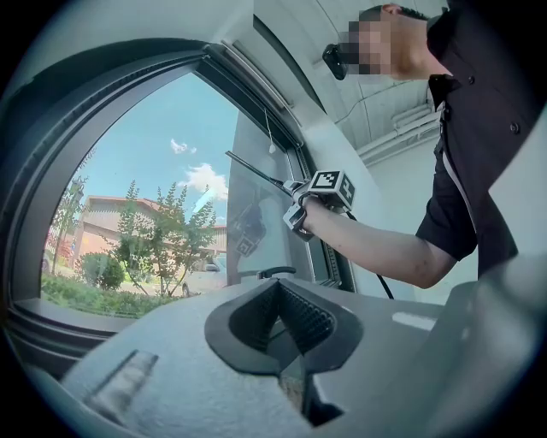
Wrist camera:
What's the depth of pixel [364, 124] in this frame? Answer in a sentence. In camera coordinates, pixel [364, 124] has a depth of 1526 mm.
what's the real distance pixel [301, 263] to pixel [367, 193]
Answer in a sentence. The distance of pixel [301, 263] from pixel [367, 193] is about 422 mm.
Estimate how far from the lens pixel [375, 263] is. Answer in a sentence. Along the camera's viewing axis, pixel [375, 263] is 182 mm out.
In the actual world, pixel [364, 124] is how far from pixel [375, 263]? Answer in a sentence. Going straight from pixel [364, 124] to pixel [375, 263] covers 2360 mm.
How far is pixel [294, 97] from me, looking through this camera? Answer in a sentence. From the lens, pixel [294, 97] is about 982 mm away.
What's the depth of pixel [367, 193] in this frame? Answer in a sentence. The distance from the camera to pixel [367, 193] comes out to 494 mm.
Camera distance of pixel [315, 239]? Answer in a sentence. Pixel [315, 239] has a depth from the camera of 507 mm.
